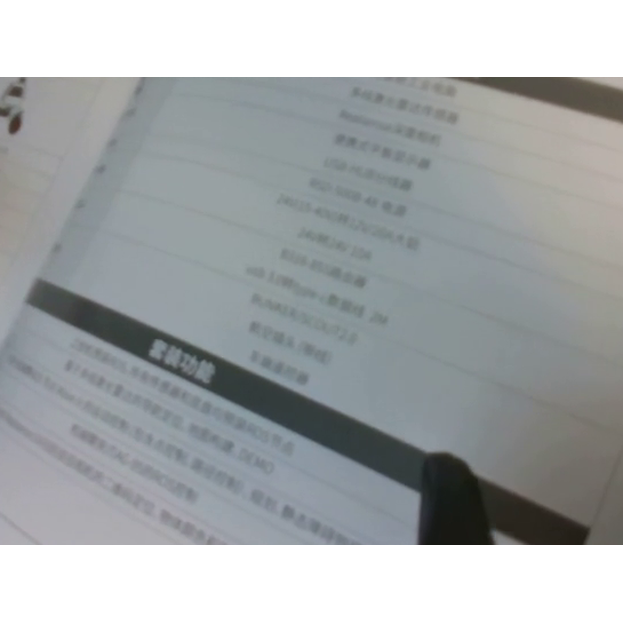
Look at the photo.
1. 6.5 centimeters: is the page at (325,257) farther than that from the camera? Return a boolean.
true
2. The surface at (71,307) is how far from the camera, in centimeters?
18.3 centimeters
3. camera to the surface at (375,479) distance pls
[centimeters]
14.3 centimeters
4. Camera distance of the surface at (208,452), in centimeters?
15.5 centimeters
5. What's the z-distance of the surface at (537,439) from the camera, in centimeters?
13.9 centimeters
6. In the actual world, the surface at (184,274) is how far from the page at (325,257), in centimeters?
3.6 centimeters
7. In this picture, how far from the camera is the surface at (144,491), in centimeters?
15.8 centimeters
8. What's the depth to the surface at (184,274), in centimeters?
17.2 centimeters
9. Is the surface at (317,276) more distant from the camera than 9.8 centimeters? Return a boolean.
true
